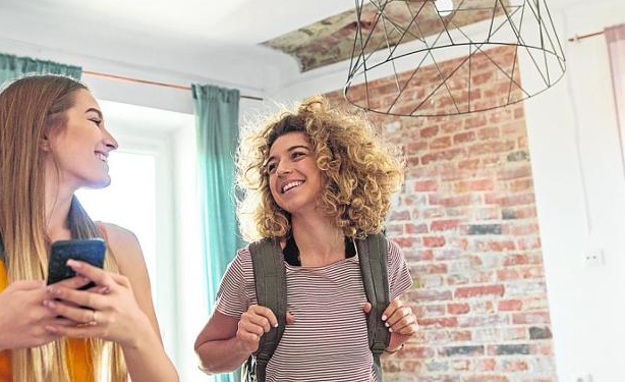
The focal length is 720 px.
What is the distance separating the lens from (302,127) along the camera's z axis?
194 cm

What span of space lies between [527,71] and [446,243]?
39.7 inches

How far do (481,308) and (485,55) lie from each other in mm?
1368

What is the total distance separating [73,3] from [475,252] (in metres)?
2.45

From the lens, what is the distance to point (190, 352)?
4311 millimetres

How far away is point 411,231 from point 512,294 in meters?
0.67

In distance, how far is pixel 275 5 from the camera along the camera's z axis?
388 cm

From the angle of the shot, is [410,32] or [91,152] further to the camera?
[410,32]

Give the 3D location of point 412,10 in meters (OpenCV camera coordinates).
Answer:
(0.54, -0.97, 3.94)

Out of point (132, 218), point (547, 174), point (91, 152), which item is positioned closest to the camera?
point (91, 152)

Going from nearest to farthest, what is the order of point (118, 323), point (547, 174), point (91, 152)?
1. point (118, 323)
2. point (91, 152)
3. point (547, 174)

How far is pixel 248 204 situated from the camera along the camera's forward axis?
1974 mm

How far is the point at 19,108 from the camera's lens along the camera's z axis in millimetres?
1044

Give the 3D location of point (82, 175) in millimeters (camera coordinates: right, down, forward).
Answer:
(-339, -22, 1055)

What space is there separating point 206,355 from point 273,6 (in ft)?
8.33

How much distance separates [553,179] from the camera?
12.2ft

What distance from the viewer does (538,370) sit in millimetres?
3619

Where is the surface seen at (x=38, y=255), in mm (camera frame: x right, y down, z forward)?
(-366, 86, 948)

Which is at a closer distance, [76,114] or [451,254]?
[76,114]

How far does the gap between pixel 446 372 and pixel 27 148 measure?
10.7 feet

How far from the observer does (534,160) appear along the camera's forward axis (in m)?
3.78

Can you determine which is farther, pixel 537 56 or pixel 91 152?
pixel 537 56

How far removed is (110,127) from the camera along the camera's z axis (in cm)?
444
